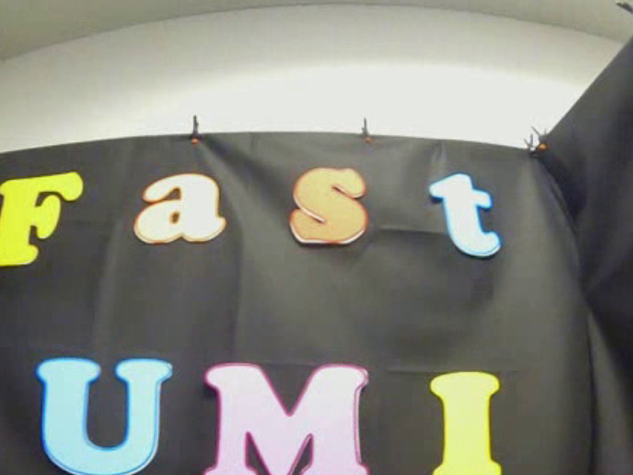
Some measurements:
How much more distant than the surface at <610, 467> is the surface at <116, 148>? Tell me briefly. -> 54 cm, approximately.
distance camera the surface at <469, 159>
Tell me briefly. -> That's 138 cm.
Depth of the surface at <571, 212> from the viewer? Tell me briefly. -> About 121 cm.
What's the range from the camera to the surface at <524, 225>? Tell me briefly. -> The depth is 124 cm.
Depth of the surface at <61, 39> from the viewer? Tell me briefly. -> I'd say 228 cm.
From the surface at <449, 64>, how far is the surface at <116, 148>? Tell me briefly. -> Around 152 cm, point to point.
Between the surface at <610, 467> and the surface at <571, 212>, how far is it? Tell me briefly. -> Around 77 cm, point to point.
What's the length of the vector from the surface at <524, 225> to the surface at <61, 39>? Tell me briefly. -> They're about 261 cm apart.
